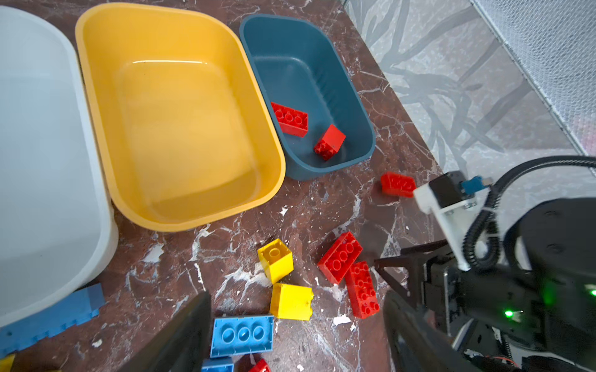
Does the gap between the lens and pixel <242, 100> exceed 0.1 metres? Yep.
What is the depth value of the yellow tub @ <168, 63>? 29.1 centimetres.
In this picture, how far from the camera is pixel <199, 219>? 19.0 centimetres.
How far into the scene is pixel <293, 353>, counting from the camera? 24.7 centimetres.
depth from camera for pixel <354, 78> 46.6 centimetres.
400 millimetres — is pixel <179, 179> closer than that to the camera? Yep.
